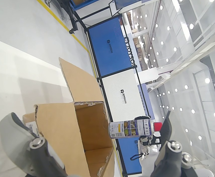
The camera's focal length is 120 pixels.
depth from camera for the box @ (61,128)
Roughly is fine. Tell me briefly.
213 mm or so.
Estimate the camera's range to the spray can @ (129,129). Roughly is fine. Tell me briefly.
About 415 mm from the camera.
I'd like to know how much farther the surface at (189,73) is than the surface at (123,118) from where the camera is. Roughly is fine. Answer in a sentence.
It's 1968 mm farther away.
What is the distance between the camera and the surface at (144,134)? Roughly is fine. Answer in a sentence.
The depth is 400 mm.
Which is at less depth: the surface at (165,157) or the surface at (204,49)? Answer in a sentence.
The surface at (165,157) is nearer the lens.
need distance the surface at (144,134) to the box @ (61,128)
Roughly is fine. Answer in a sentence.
They're about 299 mm apart.
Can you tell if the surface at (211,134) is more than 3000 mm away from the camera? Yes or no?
yes
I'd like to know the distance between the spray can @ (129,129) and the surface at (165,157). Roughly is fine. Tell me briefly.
Roughly 364 mm in a straight line.
